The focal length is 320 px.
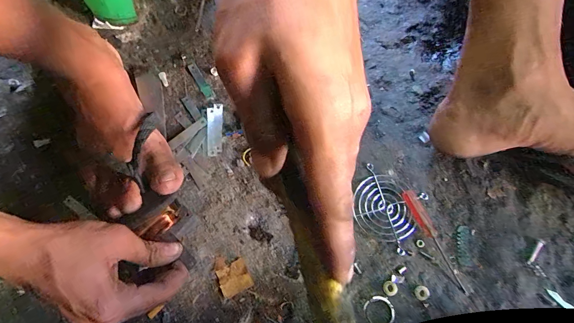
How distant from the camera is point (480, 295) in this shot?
0.336 metres

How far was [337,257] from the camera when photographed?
16.0cm

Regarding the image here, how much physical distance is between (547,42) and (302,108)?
29.2 centimetres

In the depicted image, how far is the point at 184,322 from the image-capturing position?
0.328m

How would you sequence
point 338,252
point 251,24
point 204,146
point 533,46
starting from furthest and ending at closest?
point 204,146
point 533,46
point 338,252
point 251,24

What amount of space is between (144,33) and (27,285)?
1.174 feet

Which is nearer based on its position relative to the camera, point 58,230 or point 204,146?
point 58,230

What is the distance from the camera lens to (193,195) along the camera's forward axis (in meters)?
0.373

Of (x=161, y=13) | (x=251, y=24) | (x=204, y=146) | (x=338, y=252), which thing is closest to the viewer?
(x=251, y=24)

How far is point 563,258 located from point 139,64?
575 millimetres

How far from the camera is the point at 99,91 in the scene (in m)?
0.328

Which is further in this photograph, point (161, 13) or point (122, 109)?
point (161, 13)

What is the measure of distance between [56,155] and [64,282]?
21.6cm

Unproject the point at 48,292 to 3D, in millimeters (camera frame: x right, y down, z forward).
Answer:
(-178, 98, 236)

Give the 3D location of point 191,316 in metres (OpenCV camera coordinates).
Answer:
(-0.100, 0.162, 0.330)

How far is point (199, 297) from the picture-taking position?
1.103ft

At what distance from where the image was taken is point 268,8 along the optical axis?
0.419 ft

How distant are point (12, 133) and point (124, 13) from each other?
216mm

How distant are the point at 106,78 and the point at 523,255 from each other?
0.486 metres

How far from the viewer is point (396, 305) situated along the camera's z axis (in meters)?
0.329

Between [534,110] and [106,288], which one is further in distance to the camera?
[534,110]

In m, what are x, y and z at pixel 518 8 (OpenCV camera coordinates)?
(0.220, -0.145, 0.301)

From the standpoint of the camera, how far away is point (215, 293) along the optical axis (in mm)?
336
